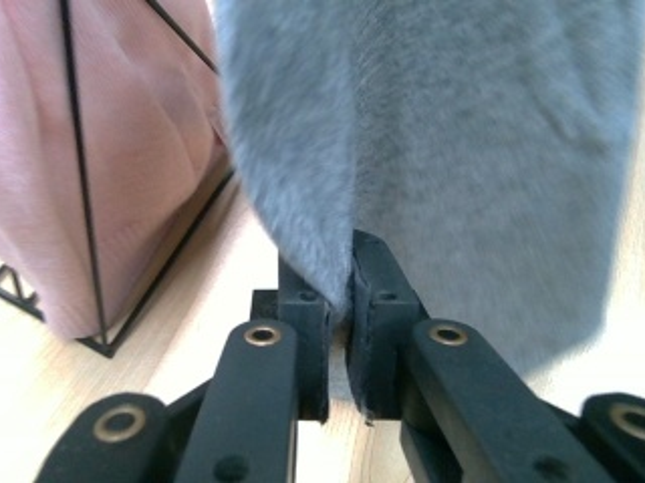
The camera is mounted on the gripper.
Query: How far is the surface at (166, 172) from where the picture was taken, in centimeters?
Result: Around 22.0 cm
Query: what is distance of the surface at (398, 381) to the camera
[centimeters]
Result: Around 7.7 cm
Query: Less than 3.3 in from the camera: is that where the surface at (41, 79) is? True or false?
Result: False
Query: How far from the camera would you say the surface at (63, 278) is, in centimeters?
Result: Around 18.5 cm
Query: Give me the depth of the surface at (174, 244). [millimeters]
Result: Around 270 mm
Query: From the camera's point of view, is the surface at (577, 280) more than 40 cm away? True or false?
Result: False
